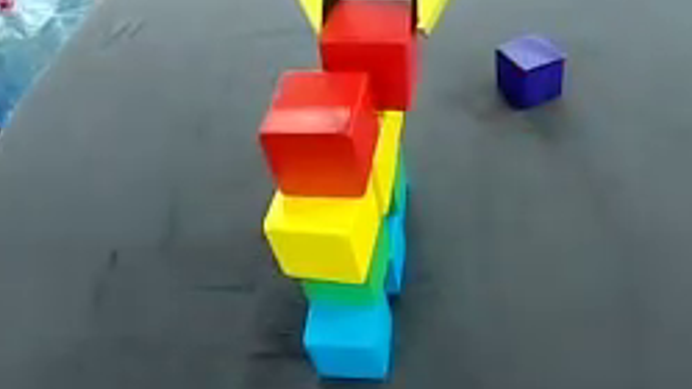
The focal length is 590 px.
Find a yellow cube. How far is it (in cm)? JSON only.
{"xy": [323, 237], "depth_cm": 18.8}
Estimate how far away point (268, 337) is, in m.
0.268
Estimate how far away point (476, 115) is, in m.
0.347
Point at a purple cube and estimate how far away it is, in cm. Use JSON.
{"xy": [529, 65], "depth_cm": 32.3}
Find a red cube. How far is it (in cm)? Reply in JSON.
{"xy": [318, 129], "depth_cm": 17.4}
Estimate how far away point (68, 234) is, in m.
0.323
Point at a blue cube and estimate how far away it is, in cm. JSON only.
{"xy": [343, 334], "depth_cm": 23.0}
